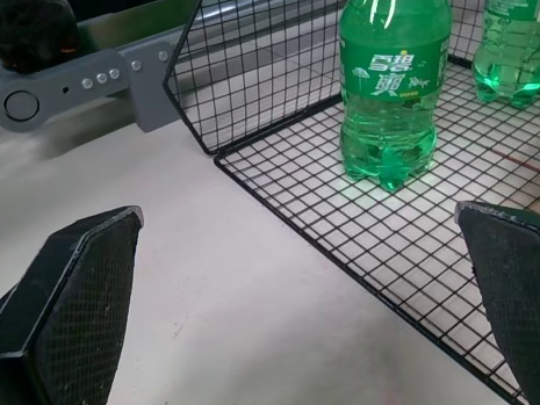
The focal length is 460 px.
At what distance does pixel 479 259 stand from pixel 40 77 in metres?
0.31

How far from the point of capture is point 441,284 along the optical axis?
0.789 ft

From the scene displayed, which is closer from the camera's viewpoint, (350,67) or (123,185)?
(350,67)

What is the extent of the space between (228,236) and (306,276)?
0.06 meters

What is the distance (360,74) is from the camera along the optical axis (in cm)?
25.8

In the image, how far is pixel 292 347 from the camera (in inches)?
8.64

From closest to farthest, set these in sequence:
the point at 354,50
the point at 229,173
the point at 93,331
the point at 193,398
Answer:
the point at 93,331 → the point at 193,398 → the point at 354,50 → the point at 229,173

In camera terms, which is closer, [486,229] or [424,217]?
[486,229]

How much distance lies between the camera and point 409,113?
0.891 feet

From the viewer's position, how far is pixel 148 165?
348 mm

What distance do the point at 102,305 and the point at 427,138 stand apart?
26.0 centimetres

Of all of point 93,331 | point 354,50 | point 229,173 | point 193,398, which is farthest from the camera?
point 229,173

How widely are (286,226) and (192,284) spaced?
7.0cm

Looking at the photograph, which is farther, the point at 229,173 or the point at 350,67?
the point at 229,173

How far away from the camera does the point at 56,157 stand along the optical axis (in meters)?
0.37

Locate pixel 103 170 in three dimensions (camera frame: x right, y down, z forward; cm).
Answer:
(-12.7, -2.5, 34.8)

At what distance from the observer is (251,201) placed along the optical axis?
1.007ft

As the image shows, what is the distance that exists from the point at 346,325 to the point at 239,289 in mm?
60

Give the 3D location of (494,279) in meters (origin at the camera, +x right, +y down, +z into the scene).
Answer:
(0.043, 0.015, 0.089)

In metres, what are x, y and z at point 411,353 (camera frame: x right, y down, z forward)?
(0.065, 0.070, 0.212)

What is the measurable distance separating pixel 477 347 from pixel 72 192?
27.5 centimetres

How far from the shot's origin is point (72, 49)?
0.34m

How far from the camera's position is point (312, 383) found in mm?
204
